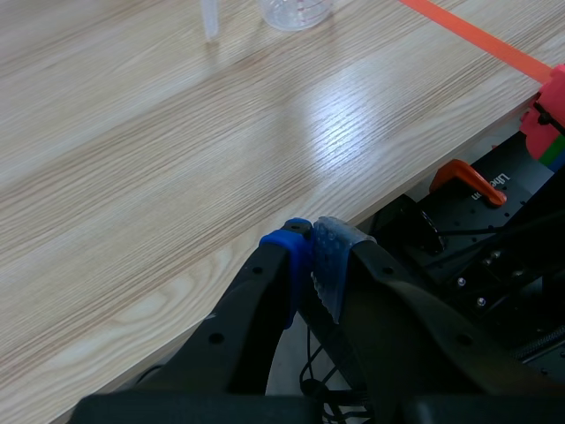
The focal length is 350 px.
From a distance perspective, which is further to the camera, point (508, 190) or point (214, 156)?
point (508, 190)

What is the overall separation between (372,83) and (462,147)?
0.310 feet

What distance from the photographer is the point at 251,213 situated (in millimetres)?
253

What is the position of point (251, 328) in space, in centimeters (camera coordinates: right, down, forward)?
(-0.7, 2.3, 7.1)

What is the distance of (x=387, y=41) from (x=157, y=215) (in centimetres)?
26.0

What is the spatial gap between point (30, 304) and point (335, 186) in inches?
9.10

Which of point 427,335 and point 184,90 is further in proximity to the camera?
point 184,90

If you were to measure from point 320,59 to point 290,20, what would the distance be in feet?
0.181

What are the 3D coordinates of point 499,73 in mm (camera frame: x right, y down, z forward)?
(179, -122, 288)

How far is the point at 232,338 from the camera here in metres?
0.068

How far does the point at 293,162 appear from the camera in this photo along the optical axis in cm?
27.0

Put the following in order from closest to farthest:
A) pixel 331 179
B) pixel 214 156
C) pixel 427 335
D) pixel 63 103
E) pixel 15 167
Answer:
pixel 427 335 < pixel 331 179 < pixel 214 156 < pixel 15 167 < pixel 63 103

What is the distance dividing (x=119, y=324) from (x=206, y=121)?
0.177m

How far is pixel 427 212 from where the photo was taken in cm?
47.9

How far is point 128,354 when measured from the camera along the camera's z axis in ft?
0.707

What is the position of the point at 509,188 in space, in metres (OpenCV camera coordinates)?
(0.310, -0.042, 0.475)

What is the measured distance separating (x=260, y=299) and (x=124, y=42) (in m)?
0.403

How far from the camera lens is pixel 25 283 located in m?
0.248

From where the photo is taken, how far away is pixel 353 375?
16.19 inches

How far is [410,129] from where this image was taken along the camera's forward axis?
272 mm

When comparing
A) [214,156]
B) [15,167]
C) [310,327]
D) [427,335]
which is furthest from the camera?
[310,327]

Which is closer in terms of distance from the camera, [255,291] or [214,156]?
[255,291]

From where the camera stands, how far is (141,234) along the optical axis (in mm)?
256
